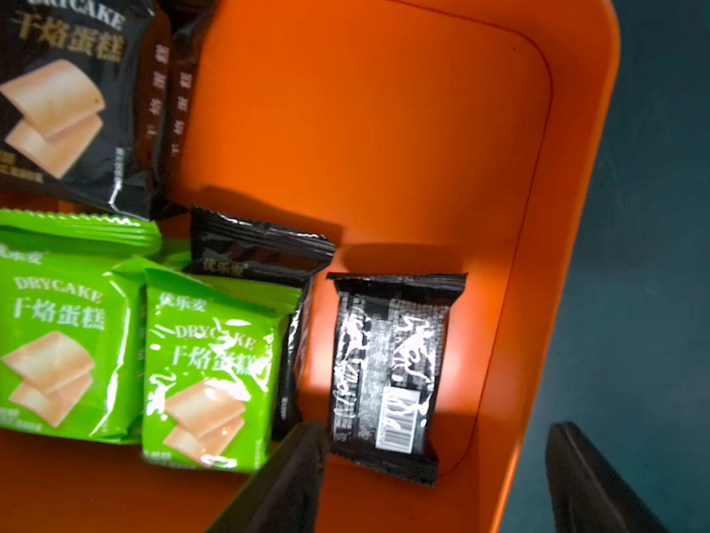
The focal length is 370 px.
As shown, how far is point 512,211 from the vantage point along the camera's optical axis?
14.4 cm

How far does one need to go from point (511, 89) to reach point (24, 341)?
193 mm

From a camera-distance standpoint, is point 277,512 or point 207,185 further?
point 207,185

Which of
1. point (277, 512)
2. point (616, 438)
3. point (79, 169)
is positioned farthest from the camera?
point (616, 438)

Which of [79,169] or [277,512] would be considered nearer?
[277,512]

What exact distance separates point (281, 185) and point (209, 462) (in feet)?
0.331

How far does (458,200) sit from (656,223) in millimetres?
83

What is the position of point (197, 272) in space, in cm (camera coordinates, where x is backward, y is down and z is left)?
(-15.2, 0.1, 5.7)

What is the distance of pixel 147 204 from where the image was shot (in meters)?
0.141

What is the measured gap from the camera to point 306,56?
0.144 m

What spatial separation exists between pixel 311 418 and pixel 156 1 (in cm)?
15.8

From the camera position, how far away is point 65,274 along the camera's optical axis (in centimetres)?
14.4

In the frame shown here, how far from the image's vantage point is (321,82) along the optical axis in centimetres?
14.6

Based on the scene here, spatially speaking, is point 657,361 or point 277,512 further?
point 657,361

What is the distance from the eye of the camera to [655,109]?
0.410 feet

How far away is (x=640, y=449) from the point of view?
0.521ft

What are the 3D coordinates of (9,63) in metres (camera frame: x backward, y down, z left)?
(-0.133, -0.060, 0.105)

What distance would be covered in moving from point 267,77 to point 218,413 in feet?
0.390

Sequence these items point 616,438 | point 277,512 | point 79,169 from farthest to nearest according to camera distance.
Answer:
1. point 616,438
2. point 79,169
3. point 277,512

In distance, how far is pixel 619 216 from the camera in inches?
5.39

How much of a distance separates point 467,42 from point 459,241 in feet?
0.237

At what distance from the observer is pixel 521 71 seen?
0.132 meters

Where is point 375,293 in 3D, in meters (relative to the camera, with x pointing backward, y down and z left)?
(-0.147, 0.009, -0.009)
